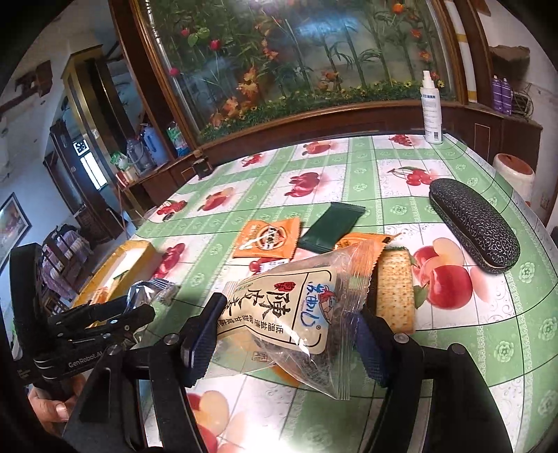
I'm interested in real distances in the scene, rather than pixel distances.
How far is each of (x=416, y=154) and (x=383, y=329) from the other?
1.358 feet

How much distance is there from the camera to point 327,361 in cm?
8.6

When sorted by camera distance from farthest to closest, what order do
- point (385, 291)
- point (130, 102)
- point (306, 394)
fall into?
point (130, 102) → point (385, 291) → point (306, 394)

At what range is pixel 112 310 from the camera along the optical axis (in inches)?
7.00

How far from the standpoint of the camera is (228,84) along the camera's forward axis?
1.051m

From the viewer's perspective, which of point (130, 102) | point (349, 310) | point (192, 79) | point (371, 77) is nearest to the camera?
point (349, 310)

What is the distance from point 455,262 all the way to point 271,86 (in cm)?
129.7

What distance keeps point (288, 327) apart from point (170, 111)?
1858 millimetres

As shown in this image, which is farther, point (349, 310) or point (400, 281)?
point (400, 281)

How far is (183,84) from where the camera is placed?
108.8cm

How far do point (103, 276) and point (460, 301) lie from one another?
0.618 meters

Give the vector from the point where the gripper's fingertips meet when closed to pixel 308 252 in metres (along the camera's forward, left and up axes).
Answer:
(0.122, -0.026, 0.022)

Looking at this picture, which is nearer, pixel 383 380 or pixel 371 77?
pixel 383 380

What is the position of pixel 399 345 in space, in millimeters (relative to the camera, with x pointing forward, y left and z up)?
(67, -44, -41)

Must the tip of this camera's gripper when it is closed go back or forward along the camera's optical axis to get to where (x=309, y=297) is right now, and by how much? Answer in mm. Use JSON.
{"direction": "back", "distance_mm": 33}

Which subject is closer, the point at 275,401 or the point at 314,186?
the point at 275,401

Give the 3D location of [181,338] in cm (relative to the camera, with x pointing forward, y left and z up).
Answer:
(7.2, 4.1, -3.9)

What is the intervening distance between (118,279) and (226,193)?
30.2 cm

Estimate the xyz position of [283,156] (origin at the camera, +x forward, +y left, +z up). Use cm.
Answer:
(52.8, 0.3, 21.5)

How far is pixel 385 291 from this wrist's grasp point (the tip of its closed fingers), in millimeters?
89

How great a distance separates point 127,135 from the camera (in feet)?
5.242

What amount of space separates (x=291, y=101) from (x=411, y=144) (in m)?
0.956

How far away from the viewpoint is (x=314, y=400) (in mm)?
131

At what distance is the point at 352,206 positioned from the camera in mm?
282

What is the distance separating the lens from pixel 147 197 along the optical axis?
1.904 meters

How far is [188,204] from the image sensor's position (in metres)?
0.509

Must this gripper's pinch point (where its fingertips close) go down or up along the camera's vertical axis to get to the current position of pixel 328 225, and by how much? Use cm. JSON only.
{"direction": "up", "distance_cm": 5.5}
